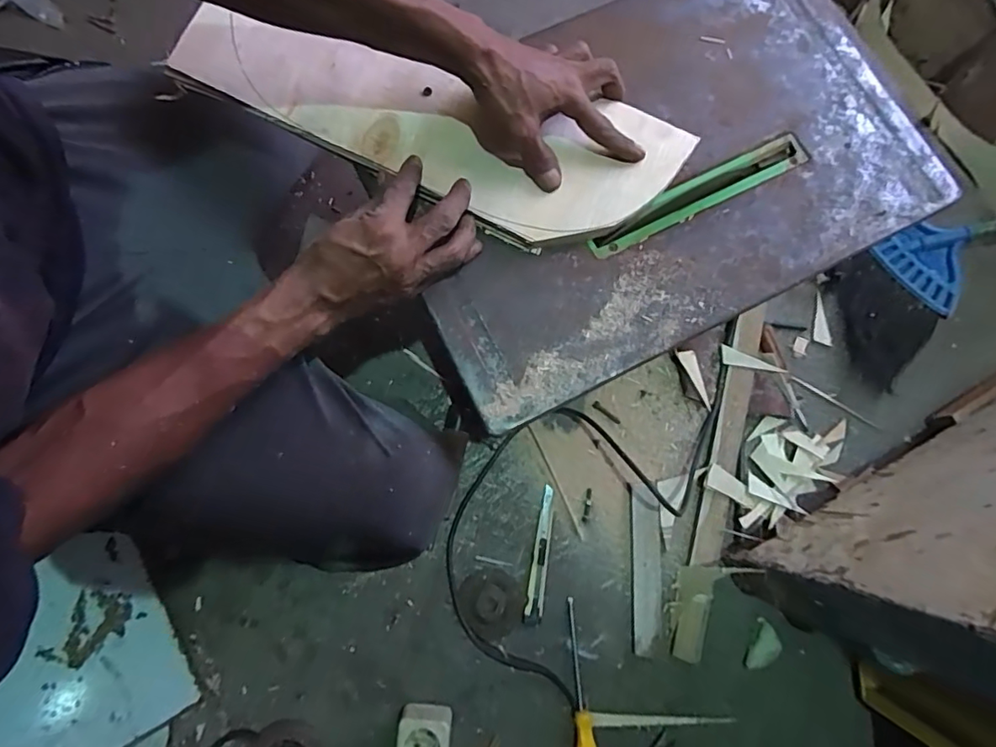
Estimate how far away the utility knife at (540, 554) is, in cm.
65.5
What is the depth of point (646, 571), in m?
0.65
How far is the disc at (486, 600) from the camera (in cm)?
64.5
